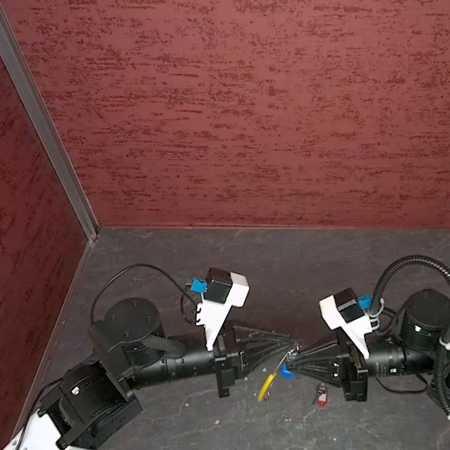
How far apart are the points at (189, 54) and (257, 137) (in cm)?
24.6
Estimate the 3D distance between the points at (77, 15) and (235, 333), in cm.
75.9
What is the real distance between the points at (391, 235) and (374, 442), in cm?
62.9
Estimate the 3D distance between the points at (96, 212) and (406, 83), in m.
0.938
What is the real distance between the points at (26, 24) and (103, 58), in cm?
15.4
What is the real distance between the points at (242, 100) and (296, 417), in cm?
73.7
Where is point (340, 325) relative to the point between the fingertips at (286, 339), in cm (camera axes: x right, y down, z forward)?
6.5, -2.3, -2.7
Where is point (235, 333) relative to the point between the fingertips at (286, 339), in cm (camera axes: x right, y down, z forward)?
-6.5, -1.5, -3.7
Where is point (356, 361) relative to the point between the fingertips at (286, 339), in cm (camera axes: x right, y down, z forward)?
9.0, 2.7, -0.7
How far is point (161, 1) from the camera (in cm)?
78.3
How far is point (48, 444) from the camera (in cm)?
41.8
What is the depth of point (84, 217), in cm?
121.1
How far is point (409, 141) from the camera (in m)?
1.029
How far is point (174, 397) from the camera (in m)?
0.904
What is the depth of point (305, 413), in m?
0.880
